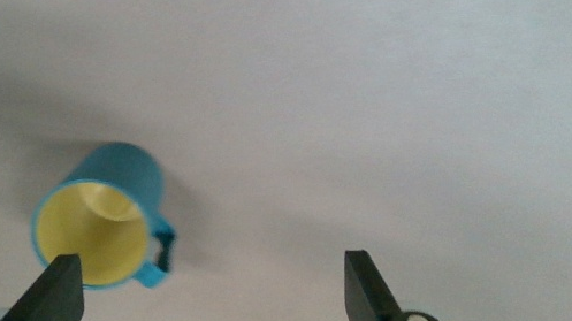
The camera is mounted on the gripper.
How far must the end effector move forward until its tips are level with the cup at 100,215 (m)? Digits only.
0.208

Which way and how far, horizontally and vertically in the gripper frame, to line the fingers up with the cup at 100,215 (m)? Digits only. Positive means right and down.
[-0.110, 0.066]

